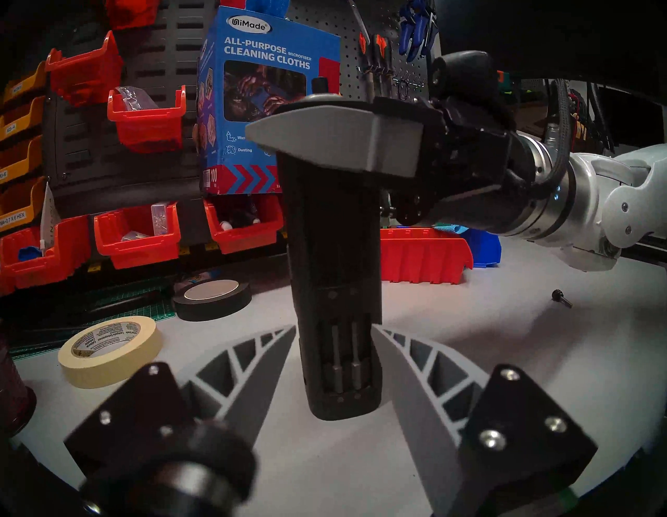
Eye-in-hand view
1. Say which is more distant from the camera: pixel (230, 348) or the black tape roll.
the black tape roll
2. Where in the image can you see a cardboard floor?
can't see any cardboard floor
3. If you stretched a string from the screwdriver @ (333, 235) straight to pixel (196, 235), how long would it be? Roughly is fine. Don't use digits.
seventeen inches
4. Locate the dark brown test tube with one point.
not found
